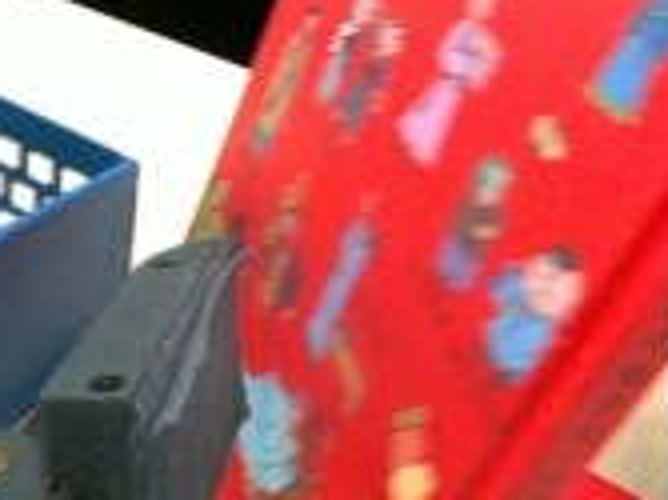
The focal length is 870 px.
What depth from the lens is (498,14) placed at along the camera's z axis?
0.514 feet

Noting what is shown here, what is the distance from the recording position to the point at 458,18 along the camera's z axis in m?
0.170

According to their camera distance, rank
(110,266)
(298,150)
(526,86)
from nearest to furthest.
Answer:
(526,86), (298,150), (110,266)

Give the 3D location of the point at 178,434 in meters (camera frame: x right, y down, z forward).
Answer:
(-0.014, 0.017, 0.079)

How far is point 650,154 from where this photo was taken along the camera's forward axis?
111mm

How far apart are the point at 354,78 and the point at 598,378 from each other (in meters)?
0.120

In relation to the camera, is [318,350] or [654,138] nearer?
[654,138]

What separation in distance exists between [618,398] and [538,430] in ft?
0.039

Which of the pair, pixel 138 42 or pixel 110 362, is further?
pixel 138 42

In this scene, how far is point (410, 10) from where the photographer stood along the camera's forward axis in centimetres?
18.9

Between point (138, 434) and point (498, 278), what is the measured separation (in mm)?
82

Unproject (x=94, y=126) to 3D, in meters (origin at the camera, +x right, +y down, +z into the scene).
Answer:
(-0.143, -0.075, 0.530)

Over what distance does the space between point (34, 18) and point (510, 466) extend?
602 millimetres

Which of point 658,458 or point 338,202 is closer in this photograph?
point 338,202

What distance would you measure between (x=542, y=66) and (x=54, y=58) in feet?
1.696

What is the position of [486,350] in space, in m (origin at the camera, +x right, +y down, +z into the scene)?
(0.025, 0.016, 0.141)

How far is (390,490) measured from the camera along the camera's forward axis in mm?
157

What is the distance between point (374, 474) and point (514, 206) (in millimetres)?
58

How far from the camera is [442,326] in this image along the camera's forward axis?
15.4cm

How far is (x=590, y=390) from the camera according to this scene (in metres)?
0.107

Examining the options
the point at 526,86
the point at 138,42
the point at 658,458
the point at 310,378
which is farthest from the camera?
the point at 138,42

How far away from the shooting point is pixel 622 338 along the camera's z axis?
101mm

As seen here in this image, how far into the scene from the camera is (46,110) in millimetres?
537
